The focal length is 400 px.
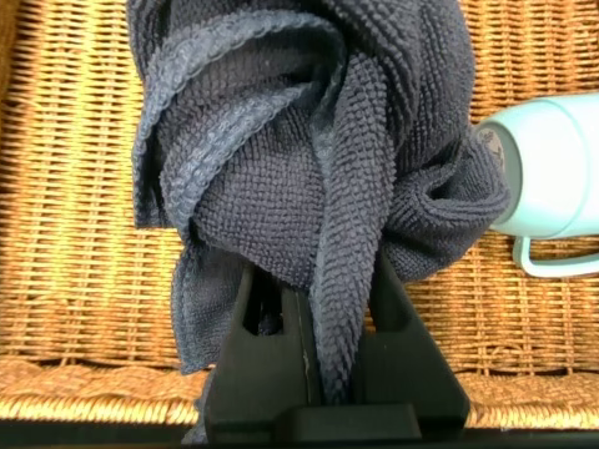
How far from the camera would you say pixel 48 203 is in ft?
0.736

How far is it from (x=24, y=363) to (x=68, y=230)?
0.075 meters

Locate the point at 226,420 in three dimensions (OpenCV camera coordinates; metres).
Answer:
(-0.013, 0.034, 0.069)

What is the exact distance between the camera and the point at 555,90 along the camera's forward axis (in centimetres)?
27.5

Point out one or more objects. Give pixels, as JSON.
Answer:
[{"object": "bunched dark grey knitted cloth", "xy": [306, 137]}]

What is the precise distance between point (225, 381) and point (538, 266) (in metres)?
0.231

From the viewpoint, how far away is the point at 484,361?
0.244 m

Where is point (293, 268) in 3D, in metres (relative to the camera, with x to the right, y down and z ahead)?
(-0.001, 0.010, 0.093)

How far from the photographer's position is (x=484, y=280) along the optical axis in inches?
9.99

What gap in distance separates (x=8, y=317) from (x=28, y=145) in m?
0.100

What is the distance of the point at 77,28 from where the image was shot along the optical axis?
0.794 ft

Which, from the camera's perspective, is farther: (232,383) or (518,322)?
(518,322)

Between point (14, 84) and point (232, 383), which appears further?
point (14, 84)

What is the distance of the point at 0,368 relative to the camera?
0.633 ft

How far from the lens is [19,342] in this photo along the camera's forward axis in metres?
0.212

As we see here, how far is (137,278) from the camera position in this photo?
225mm

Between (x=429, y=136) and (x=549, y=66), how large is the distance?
238 millimetres
